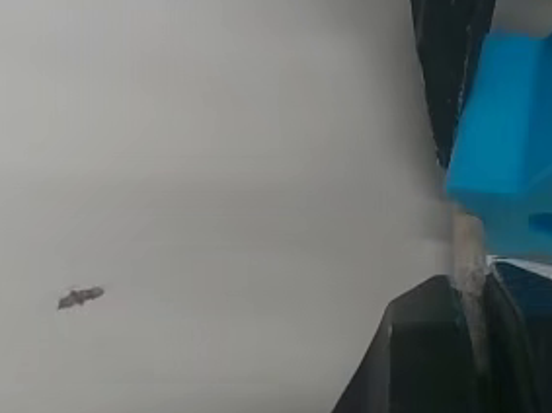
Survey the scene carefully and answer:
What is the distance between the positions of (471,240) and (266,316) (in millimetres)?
35

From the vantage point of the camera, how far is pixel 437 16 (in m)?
0.107

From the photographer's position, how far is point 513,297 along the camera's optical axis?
0.083 meters

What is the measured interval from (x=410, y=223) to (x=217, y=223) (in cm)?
3.3

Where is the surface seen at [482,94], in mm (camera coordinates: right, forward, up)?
(31, 114, 17)

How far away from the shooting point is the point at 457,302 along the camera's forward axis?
8.7cm

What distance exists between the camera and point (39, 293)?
135mm

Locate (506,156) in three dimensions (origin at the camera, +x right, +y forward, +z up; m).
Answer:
(0.033, 0.108, 0.007)

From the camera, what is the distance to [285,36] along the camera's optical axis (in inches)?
5.83

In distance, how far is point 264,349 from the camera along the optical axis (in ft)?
0.400

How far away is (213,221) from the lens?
0.134 meters

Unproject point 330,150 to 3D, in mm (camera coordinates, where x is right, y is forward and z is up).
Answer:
(10, 136, 10)

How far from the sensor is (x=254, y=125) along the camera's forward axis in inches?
5.54

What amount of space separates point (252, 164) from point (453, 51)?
0.144ft

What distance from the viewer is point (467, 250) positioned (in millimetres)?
117

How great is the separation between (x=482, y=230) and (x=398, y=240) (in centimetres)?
1.5

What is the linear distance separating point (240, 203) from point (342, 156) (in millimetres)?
19
